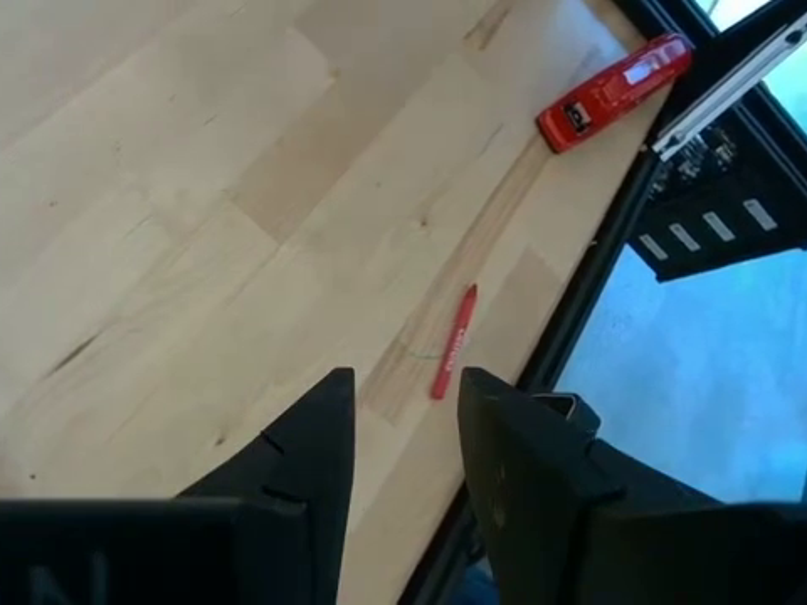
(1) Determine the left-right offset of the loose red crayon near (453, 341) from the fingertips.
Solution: right by 55 mm
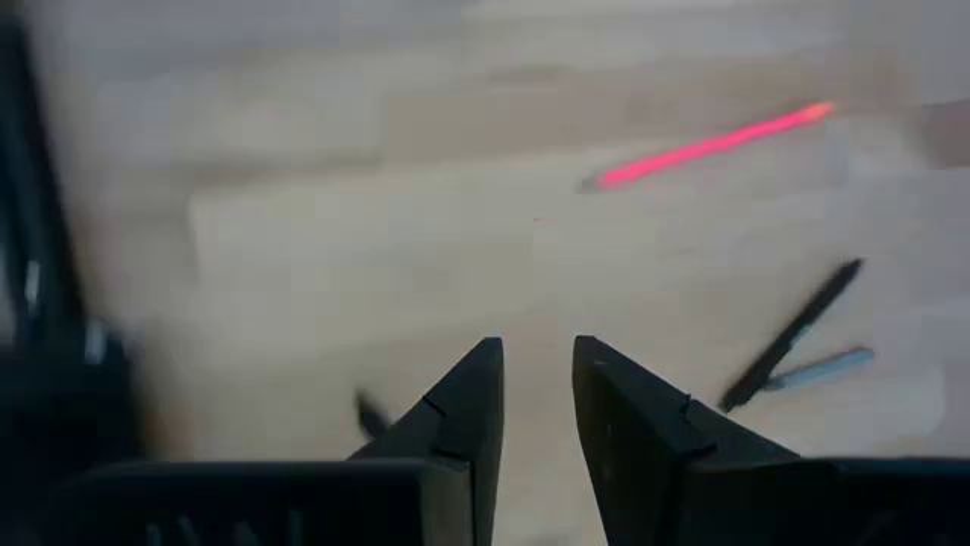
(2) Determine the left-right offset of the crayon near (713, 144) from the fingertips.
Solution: right by 134 mm
